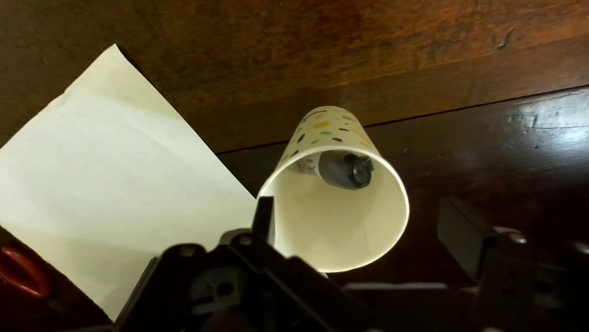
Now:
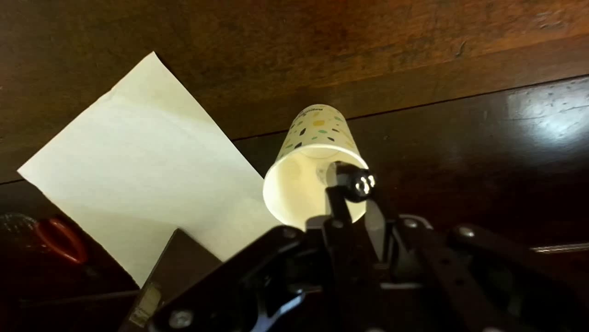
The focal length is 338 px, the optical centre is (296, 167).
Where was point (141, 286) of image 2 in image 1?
[113, 320]
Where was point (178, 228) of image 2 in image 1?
[155, 257]
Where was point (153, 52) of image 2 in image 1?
[114, 45]
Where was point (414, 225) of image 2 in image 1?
on the gripper
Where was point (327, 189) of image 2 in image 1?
moved
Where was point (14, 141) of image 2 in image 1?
out of view
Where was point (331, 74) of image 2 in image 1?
[340, 72]
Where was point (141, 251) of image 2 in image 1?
[113, 282]
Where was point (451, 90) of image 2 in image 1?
[490, 91]
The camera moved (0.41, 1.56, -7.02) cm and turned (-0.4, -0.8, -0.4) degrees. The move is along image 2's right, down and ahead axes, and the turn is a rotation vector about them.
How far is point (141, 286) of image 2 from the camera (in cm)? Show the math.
Match in image 1: (113, 320)
Lens distortion: small
Corrected for the turn = (113, 320) rotated by (0.4, 0.8, 0.4) degrees = (119, 315)
Parallax in y = 315 - 286 = 29 px
Pixels from centre = 315 - 167 = 148 px
Depth = (focal length * move down - pixels from centre * move ahead) / parallax = (338 * 1.56 - 148 * (-7.02)) / 29 = (527.28 - (-1038.96)) / 29 = 1566.24 / 29 = 54.0 cm
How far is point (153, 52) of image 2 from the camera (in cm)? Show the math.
Match in image 1: (114, 45)
Lens distortion: small
Corrected for the turn = (114, 45) rotated by (0.4, 0.8, 0.4) degrees = (120, 42)
Parallax in x = 120 - 153 = -33 px
Pixels from centre = 120 - 296 = -176 px
Depth = (focal length * move right - pixels from centre * move ahead) / parallax = (338 * 0.41 - (-176) * (-7.02)) / (-33) = (138.58 - 1235.52) / (-33) = -1096.94 / (-33) = 33.2 cm
